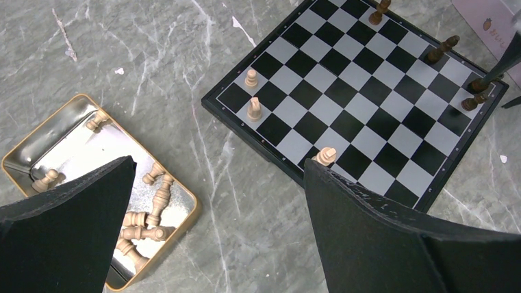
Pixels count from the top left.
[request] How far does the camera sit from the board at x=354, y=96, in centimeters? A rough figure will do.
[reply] Relative to the camera, the board at x=354, y=96 sits at a depth of 37 cm.
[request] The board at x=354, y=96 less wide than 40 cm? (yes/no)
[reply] yes
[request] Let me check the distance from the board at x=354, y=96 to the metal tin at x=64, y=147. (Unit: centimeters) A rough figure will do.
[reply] Straight-line distance, the board at x=354, y=96 to the metal tin at x=64, y=147: 37 cm.
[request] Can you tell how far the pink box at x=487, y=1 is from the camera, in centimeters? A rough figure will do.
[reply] In this image, the depth of the pink box at x=487, y=1 is roughly 40 cm.
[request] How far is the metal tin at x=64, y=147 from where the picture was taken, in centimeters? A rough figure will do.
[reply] The metal tin at x=64, y=147 sits 36 cm from the camera.
